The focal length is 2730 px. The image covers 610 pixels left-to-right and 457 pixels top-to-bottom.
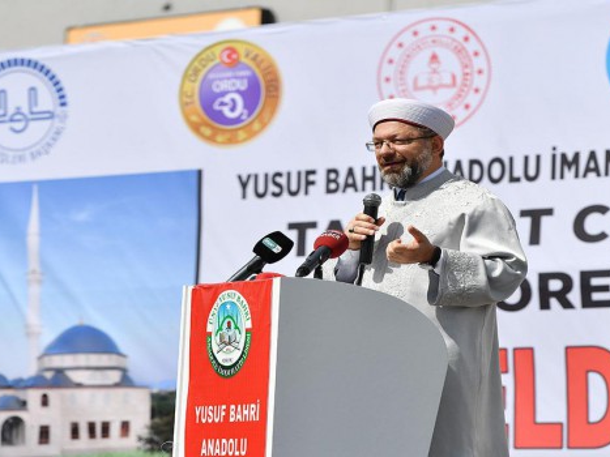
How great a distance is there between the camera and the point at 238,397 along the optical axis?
6.01 meters

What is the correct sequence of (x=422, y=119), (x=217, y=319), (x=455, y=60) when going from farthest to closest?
(x=455, y=60)
(x=422, y=119)
(x=217, y=319)

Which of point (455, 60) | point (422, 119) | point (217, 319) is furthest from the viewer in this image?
point (455, 60)

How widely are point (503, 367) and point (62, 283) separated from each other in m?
2.61

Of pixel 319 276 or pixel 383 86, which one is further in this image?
pixel 383 86

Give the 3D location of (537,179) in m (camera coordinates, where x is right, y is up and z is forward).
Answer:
(0.90, 0.19, 10.51)

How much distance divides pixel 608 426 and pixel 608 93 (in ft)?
4.15

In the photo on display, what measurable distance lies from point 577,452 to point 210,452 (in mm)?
4217

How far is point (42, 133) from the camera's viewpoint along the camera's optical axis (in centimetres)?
1255

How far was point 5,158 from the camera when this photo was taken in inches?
499

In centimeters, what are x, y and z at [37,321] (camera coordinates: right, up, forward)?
(-121, -42, 1236)

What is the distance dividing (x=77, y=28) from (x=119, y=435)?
287 centimetres

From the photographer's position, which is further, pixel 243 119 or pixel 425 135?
pixel 243 119

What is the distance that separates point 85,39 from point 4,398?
2.34 metres

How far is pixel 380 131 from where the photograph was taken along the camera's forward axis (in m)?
7.32

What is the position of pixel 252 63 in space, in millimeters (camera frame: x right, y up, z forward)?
(-226, 716, 11832)

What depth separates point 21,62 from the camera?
1271 cm

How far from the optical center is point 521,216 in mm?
10527

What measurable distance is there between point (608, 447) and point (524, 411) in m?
0.47

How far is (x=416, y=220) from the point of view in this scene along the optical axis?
7.23 m

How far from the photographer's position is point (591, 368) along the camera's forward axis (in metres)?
10.2

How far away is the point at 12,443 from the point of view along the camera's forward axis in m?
12.4

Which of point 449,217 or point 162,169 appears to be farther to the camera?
point 162,169
